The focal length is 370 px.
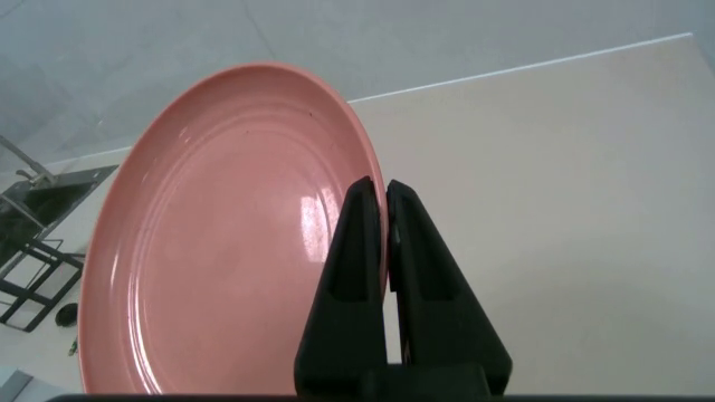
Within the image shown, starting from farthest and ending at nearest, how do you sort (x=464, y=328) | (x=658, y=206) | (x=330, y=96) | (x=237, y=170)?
(x=658, y=206)
(x=237, y=170)
(x=330, y=96)
(x=464, y=328)

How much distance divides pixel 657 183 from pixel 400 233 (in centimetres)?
35.9

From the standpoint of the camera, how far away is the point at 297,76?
0.460 feet

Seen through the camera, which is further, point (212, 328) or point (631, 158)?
point (631, 158)

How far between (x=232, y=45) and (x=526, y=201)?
0.60 metres

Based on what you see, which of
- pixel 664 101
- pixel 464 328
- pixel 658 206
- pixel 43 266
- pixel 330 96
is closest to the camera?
pixel 464 328

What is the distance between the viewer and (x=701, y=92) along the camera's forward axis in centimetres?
38.5

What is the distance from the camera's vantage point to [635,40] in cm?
49.2

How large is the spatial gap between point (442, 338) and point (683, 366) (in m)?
0.27

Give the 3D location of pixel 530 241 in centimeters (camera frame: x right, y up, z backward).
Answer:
(16.5, -3.6, -34.3)

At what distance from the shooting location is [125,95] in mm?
904

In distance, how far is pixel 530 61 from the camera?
55.7 cm

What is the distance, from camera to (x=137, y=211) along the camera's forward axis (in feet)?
0.60

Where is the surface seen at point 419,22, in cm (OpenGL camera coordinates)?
(10.1, 28.2, -56.6)

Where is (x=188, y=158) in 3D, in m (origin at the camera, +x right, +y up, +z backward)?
(-0.082, 0.022, -0.178)

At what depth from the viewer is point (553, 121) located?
44.4 centimetres

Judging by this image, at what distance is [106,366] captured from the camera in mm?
163

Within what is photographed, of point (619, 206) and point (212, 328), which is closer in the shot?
point (212, 328)

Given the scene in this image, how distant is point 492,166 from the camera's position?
0.43 metres

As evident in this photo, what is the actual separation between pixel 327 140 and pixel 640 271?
28.9 cm

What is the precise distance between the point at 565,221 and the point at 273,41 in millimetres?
571

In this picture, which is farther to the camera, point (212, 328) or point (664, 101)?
point (664, 101)

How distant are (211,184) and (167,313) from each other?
0.06 metres
